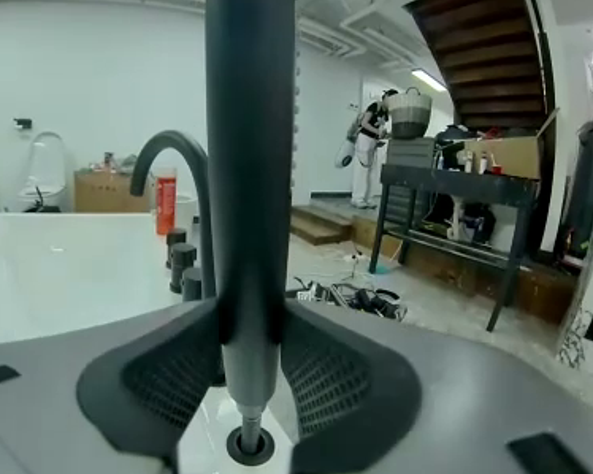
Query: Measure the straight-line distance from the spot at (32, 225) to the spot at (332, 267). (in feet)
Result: 9.1 ft or so.
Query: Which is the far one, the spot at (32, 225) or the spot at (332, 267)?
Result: My answer is the spot at (332, 267).
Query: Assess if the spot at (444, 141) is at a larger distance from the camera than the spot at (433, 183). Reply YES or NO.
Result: YES
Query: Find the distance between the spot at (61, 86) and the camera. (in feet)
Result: I'd estimate 6.1 ft.
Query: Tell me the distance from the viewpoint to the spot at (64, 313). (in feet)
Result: Depth: 1.3 ft.
